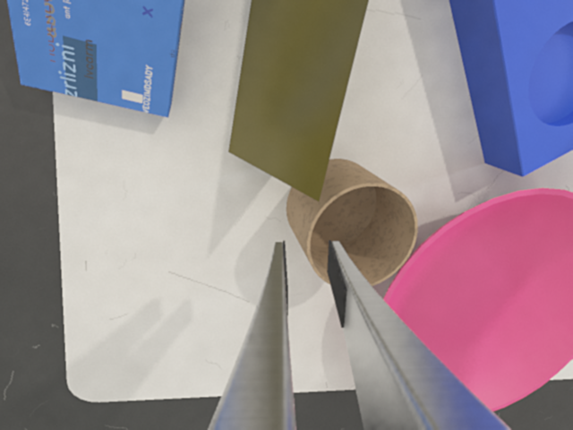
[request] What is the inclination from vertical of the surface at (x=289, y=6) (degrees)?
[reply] 25
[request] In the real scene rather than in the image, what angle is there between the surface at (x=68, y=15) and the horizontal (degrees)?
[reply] 23
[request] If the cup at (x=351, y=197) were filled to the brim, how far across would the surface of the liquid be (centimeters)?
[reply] 4.6
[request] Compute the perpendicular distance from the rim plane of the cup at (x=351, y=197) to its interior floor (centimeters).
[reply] 3.7
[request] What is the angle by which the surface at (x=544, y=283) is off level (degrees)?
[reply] 26
